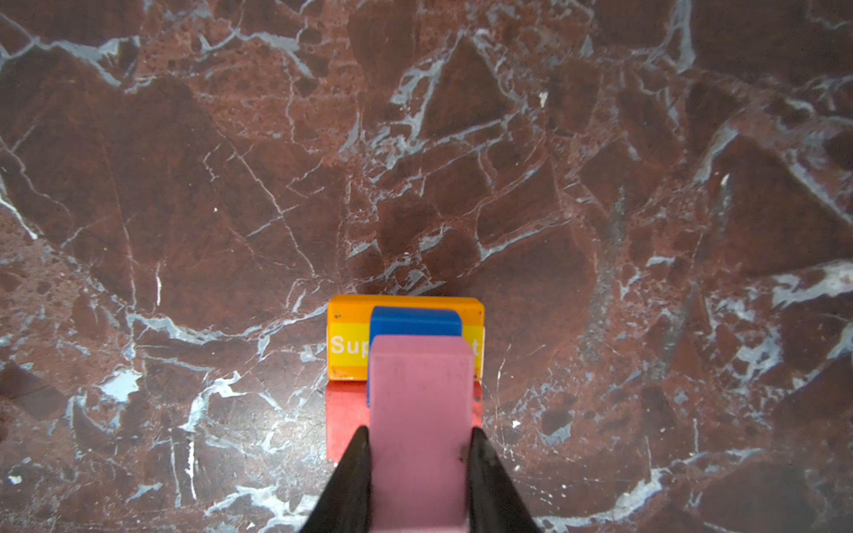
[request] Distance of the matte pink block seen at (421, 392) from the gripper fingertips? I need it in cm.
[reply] approximately 2.3 cm
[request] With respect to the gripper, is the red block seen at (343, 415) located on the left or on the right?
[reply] left
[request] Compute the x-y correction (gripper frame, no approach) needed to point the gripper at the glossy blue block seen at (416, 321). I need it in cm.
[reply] right 0.1 cm, then up 2.8 cm
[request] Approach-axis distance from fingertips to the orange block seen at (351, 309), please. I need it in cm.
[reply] approximately 3.1 cm
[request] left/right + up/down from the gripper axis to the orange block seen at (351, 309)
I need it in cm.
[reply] left 2.2 cm, then up 2.5 cm
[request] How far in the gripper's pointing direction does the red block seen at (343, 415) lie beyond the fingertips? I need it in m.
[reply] approximately 0.017 m
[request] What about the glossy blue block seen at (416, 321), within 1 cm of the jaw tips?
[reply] no
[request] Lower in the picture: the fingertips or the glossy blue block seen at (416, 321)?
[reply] the fingertips
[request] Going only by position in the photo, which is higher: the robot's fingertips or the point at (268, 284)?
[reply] the point at (268, 284)
